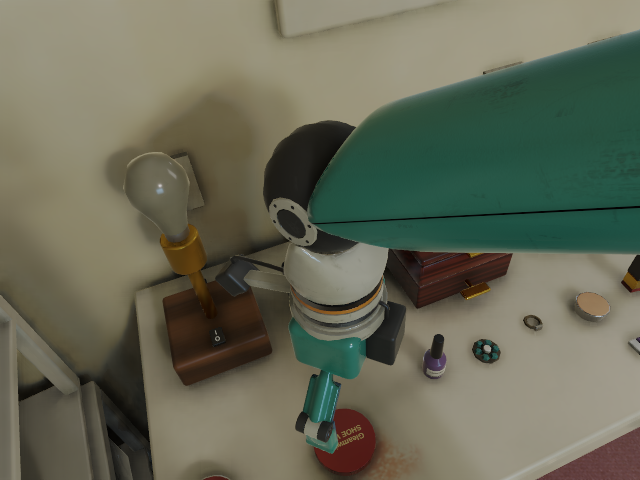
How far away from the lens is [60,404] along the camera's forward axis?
2.213 feet

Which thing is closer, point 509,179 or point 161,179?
point 509,179

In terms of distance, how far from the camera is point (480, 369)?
54.7 centimetres

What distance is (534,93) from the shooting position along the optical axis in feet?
0.450

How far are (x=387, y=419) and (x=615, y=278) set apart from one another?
39.3 centimetres

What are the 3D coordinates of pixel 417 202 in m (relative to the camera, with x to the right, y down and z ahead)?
(0.037, -0.014, 0.168)

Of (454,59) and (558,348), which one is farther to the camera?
(454,59)

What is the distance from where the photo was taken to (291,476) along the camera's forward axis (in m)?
0.477

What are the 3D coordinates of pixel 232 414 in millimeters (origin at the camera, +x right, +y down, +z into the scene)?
(-105, 210, 531)

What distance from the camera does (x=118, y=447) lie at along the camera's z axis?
79.8 centimetres

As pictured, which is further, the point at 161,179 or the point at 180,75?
the point at 180,75

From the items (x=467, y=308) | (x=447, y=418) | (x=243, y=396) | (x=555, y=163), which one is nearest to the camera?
(x=555, y=163)

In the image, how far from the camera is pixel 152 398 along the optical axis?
1.820 ft

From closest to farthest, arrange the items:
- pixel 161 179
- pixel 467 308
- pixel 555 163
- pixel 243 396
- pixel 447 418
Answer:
pixel 555 163 < pixel 161 179 < pixel 447 418 < pixel 243 396 < pixel 467 308

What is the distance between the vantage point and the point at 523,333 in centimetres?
57.8

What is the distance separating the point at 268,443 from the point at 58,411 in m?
0.375

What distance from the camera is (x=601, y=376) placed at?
1.733 ft

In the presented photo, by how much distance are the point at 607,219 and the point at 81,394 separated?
2.516 feet

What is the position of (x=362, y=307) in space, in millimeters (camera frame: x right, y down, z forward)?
(27, 43, 281)

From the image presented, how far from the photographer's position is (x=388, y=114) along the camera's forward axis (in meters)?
0.183

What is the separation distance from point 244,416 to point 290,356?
3.69 inches

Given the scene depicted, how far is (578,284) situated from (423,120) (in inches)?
22.68

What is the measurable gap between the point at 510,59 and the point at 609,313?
1.310ft
